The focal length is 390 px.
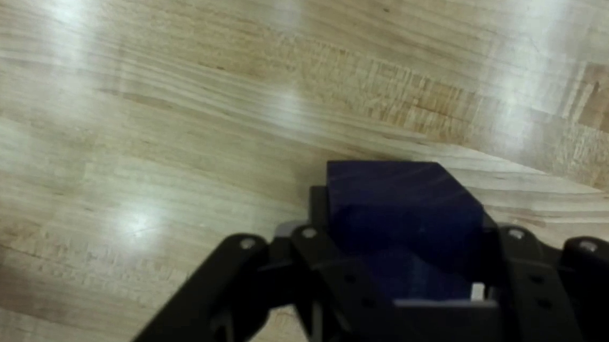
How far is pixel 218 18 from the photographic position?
17.2 centimetres

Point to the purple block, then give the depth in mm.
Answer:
(403, 200), 132 mm

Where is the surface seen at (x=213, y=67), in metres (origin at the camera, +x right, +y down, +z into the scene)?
(-0.041, -0.047, 0.178)

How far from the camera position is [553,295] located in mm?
87

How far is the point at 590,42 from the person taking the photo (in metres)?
0.166

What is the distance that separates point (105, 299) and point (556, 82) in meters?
0.248

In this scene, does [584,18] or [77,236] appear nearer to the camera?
[584,18]

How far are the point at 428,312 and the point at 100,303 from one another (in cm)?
18.8

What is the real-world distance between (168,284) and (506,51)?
7.85 inches

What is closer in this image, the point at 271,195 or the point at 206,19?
the point at 206,19

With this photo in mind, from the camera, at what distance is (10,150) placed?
7.63 inches

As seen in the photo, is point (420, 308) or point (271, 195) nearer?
point (420, 308)

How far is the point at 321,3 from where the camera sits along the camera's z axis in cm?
16.8

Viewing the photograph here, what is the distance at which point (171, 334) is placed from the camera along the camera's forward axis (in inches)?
3.27

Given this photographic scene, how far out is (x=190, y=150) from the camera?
0.189m

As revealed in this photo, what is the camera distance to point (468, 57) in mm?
171

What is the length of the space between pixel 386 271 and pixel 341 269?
0.040 meters

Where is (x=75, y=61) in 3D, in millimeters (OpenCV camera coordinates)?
(-104, -50, 181)
